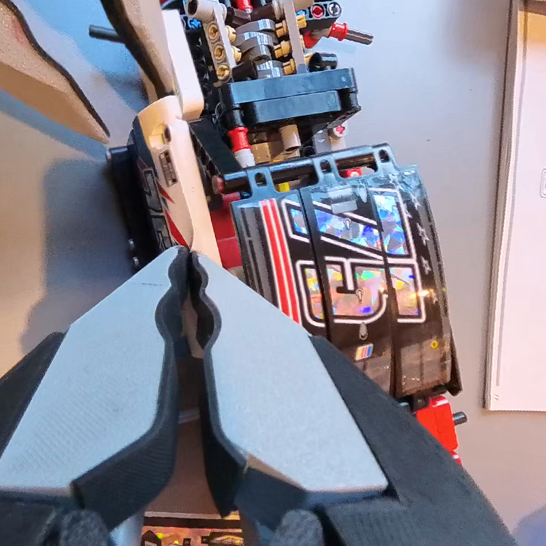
The point at (200, 466) and the point at (146, 125) differ in depth, and the closer of them is the point at (146, 125).
Measured from the camera, the point at (468, 156) is 259 millimeters away.
Looking through the camera, the point at (56, 163) is about 174 millimeters away.
In this image, the point at (343, 392) is behind the point at (64, 455) by roughly 24 millimeters.
From the point at (343, 392) to the point at (468, 156) it is 213 millimeters.
The straight-line distance between the point at (146, 125) and the point at (200, 466) is 153 millimeters.
The point at (267, 381) appears at a camera distance of 84 millimeters.
